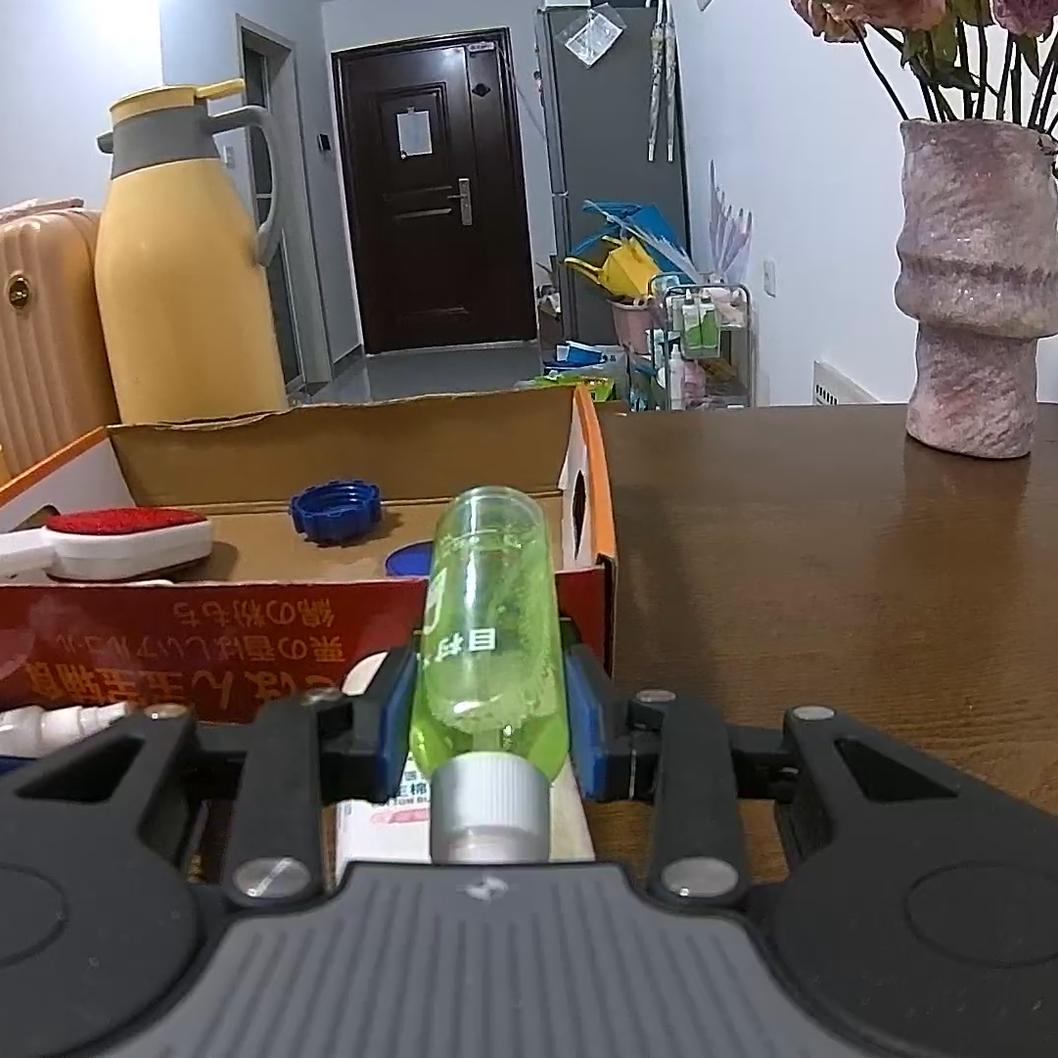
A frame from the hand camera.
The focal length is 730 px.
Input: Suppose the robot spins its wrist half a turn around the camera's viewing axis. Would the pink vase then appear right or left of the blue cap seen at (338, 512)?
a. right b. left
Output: b
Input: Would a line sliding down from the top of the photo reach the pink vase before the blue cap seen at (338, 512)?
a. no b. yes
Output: b
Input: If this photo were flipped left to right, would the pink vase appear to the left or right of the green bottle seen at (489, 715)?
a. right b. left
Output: b
